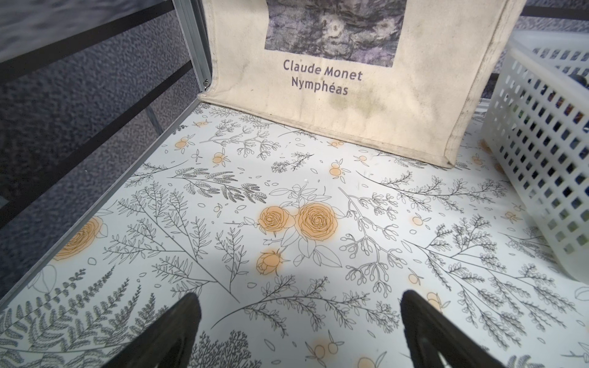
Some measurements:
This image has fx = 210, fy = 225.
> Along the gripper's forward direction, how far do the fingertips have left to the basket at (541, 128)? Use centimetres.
11.9
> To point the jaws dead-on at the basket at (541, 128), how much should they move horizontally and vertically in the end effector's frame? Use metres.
0.214 right and 0.047 up
